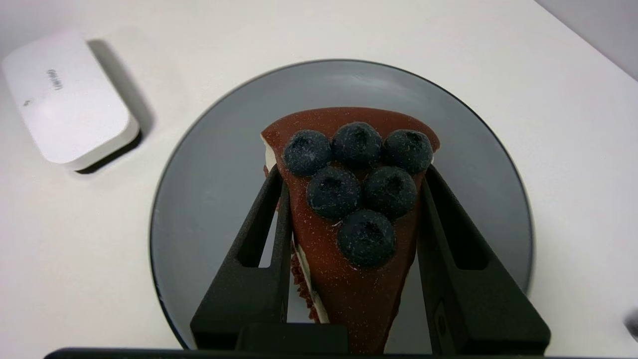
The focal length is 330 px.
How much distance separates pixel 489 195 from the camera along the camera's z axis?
21.9cm

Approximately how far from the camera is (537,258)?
219mm

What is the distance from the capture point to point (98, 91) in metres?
0.240

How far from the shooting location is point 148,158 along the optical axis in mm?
245

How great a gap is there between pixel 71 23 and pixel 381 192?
1.186 ft

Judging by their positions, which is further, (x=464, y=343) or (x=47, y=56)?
(x=47, y=56)

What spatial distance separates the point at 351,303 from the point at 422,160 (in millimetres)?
55

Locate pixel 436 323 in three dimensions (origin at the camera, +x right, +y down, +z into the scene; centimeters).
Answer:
(3.5, 4.2, 9.7)

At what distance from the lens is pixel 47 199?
9.03 inches

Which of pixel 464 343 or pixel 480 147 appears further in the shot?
pixel 480 147

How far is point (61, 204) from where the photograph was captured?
0.228m

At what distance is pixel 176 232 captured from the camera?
197 mm

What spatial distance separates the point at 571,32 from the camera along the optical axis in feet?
0.987

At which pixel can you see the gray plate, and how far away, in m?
(209, 189), 0.220 m

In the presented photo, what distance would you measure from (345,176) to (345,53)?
8.88 inches

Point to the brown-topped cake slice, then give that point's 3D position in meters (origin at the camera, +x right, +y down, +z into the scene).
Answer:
(349, 199), at (0.009, 0.005, 0.105)

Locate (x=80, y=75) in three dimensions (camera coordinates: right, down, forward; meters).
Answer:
(-0.184, -0.083, 0.245)

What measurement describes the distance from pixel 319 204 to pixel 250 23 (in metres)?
0.274

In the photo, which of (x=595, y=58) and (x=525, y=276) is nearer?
(x=525, y=276)
